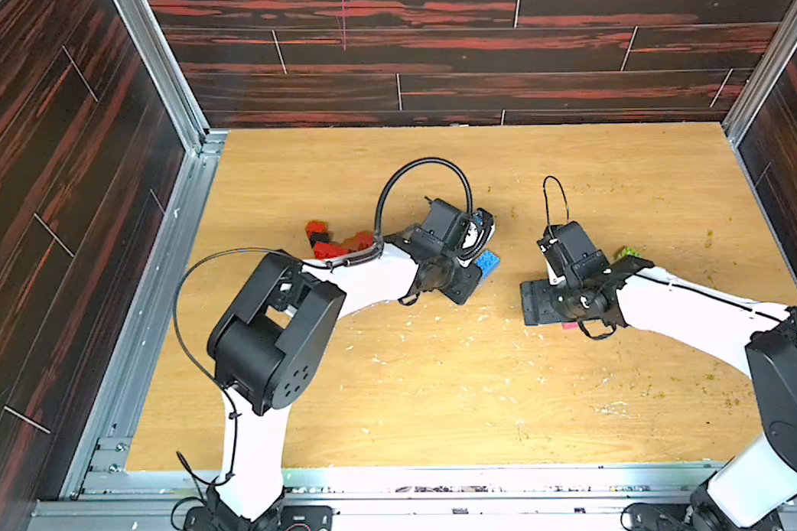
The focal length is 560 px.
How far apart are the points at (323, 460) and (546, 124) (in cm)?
77.6
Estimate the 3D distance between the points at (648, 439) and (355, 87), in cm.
82.5
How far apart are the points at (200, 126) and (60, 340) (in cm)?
54.7
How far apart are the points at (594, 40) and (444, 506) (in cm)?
83.1
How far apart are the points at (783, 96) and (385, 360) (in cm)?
90.5
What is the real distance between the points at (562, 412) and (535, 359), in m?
0.09
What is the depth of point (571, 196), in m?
1.12
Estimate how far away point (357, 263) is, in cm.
62.6
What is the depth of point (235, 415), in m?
0.56
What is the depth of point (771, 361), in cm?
45.9
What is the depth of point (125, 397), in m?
0.90
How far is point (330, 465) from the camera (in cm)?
81.7
